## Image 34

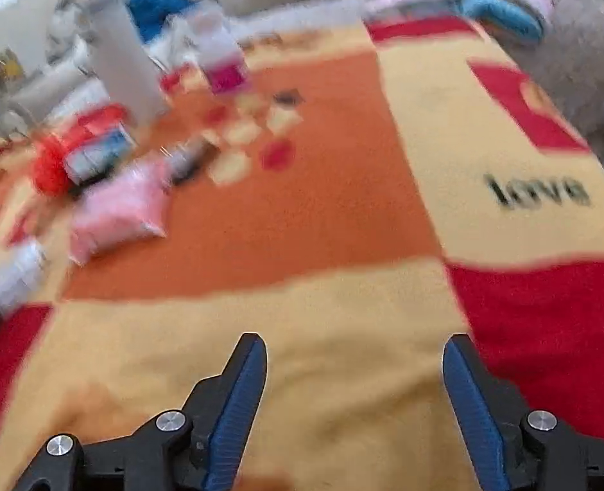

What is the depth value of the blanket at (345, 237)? 0.196 meters.
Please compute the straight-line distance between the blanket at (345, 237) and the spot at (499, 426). 0.134 meters.
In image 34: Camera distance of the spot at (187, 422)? 0.077 meters.
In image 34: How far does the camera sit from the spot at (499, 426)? 0.070 meters.
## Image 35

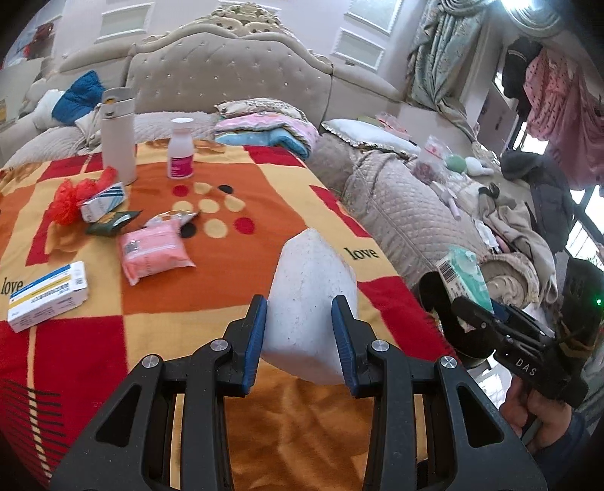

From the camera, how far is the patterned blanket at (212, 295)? 0.221 meters.
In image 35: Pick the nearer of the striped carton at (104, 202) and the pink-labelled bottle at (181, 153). The striped carton.
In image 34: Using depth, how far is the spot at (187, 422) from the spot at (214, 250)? 0.157 meters.
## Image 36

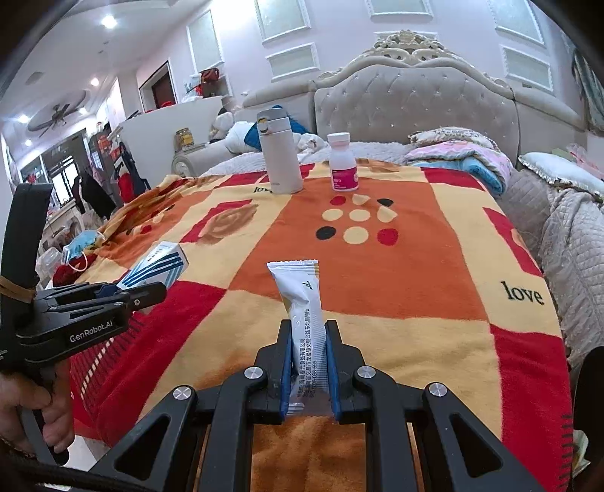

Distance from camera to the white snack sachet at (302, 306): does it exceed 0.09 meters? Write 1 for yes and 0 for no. 1
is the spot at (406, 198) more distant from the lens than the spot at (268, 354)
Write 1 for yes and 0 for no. 1
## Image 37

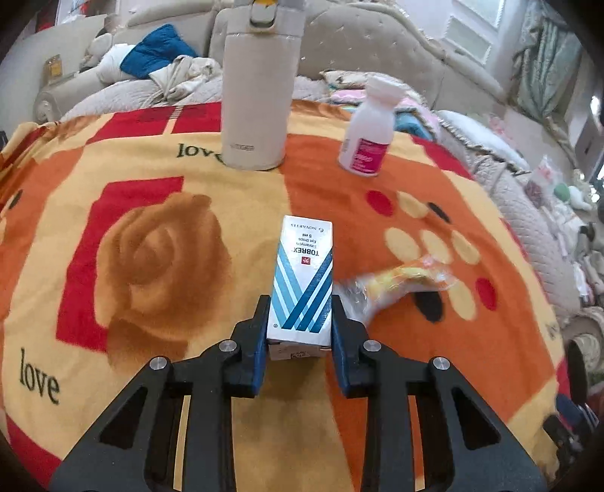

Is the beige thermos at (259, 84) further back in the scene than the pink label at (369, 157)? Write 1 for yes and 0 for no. 0
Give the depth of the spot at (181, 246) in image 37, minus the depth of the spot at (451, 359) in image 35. 0.076 meters.
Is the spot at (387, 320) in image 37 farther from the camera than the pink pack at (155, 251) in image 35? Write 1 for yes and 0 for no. 0
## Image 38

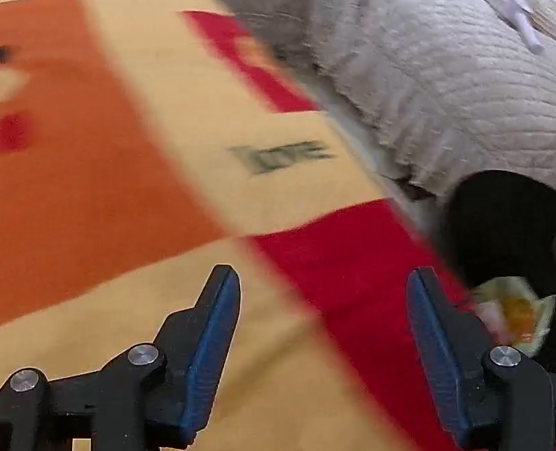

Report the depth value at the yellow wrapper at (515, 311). 0.351 meters.
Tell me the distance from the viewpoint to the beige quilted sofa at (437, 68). 0.811 meters.
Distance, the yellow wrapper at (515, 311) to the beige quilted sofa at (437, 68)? 0.640 meters.
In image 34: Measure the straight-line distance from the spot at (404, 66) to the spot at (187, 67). 0.397 meters.
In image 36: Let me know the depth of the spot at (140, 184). 1.318 meters.
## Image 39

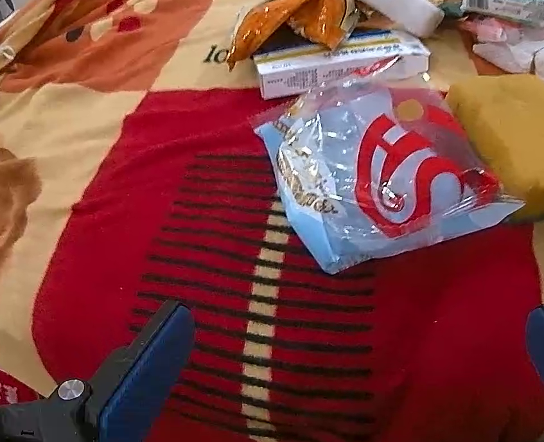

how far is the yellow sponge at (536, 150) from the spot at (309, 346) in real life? 0.131 meters.
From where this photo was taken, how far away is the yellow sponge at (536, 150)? 0.144 meters.
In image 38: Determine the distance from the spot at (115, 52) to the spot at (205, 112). 0.100 meters.
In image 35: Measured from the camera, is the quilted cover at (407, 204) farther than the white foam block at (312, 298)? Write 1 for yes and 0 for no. 1
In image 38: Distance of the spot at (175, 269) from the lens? 0.185 meters.
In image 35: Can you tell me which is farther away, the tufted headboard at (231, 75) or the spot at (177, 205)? The tufted headboard at (231, 75).
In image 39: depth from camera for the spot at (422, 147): 0.145 meters.
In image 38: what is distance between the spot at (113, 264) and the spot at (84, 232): 0.024 meters.
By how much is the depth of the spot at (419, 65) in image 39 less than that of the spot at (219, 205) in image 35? 0.080 meters.
